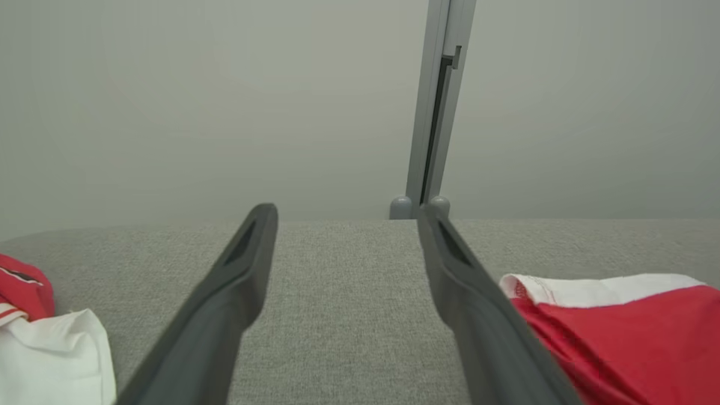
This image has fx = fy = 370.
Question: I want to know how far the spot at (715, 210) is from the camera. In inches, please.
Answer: 28.8 inches

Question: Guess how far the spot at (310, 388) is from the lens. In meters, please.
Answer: 0.206 meters

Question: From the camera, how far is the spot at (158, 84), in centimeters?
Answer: 53.7 centimeters

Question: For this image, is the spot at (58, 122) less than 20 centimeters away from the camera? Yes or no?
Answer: no

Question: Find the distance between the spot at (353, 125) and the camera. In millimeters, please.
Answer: 594 millimeters

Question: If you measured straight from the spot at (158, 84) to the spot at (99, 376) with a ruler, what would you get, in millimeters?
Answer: 463 millimeters

